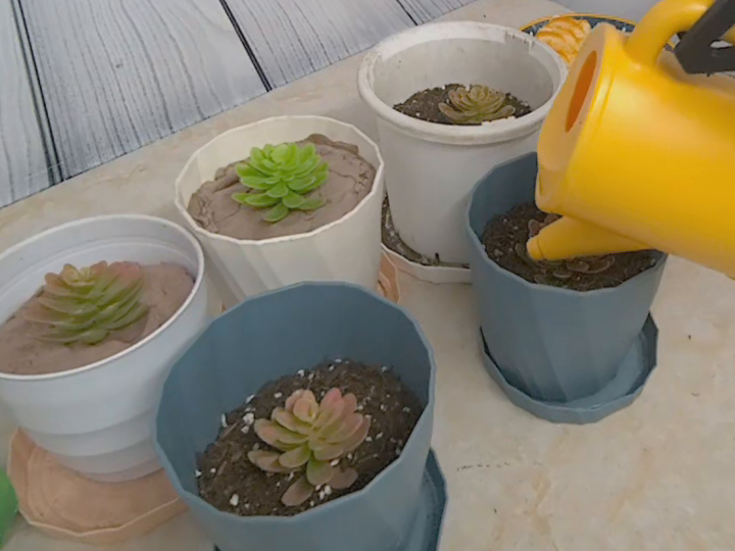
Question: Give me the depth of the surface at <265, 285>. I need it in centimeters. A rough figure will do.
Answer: It's roughly 46 centimeters from the lens.

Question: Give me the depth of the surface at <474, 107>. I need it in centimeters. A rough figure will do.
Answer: It's roughly 54 centimeters from the lens.

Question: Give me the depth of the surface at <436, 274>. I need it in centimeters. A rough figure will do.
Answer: It's roughly 57 centimeters from the lens.

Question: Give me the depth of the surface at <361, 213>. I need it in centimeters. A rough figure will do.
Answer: It's roughly 46 centimeters from the lens.

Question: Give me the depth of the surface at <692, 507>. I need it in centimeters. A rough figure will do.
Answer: It's roughly 42 centimeters from the lens.

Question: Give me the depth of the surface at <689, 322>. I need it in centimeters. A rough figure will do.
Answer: It's roughly 51 centimeters from the lens.

